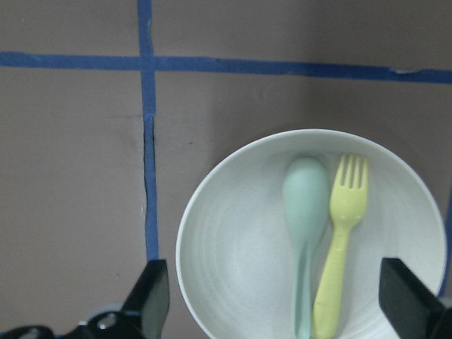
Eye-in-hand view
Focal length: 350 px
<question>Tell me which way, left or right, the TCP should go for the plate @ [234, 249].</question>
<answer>That's left.</answer>
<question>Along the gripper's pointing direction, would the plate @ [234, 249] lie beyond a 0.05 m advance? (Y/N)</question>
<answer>Y</answer>
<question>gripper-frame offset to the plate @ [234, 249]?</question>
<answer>Shift 0.025 m to the left, 0.043 m down and 0.120 m forward.</answer>
